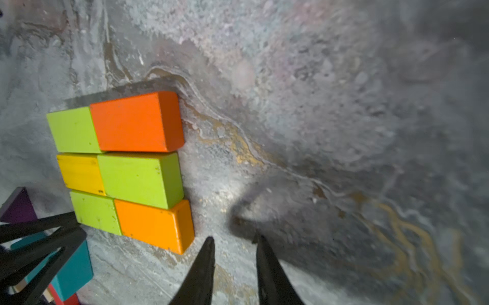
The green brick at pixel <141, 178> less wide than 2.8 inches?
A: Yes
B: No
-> A
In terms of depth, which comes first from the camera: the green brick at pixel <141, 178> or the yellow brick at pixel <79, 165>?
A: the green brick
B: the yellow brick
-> A
